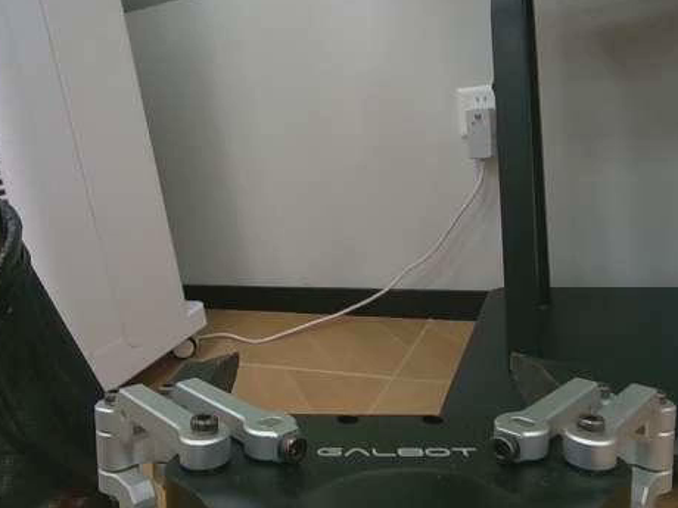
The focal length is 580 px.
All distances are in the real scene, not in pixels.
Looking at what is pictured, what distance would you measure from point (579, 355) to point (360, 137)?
0.559 meters

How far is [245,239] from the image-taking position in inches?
49.96

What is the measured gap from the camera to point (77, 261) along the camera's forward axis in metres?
0.847

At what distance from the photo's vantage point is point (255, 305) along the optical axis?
129.6 cm

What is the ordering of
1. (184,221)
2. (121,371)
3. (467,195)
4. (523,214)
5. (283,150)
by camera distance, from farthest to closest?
(184,221) > (283,150) > (467,195) > (121,371) > (523,214)

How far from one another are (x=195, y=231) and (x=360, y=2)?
0.626 meters

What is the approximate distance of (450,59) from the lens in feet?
3.183

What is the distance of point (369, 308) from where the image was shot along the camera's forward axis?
1.177 meters

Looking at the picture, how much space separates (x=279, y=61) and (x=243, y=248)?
1.351ft

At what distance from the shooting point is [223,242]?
1.297m

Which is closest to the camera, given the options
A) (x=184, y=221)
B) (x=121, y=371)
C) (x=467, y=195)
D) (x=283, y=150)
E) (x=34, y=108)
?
(x=34, y=108)

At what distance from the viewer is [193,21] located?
1.153m

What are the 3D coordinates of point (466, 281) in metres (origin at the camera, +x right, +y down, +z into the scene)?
(0.239, 0.052, 1.081)

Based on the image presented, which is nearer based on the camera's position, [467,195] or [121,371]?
[121,371]

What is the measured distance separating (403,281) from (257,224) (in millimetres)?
341

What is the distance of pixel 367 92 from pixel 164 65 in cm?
46.8

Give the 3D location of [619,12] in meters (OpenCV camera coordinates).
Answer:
(0.425, -0.366, 0.845)

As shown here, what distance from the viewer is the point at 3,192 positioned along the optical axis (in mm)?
763

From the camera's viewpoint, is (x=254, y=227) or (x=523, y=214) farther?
(x=254, y=227)

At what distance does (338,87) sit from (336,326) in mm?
467

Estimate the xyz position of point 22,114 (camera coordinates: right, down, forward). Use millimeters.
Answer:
(-421, -187, 762)

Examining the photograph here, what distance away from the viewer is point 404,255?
1.119m

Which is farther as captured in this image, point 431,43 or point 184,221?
point 184,221
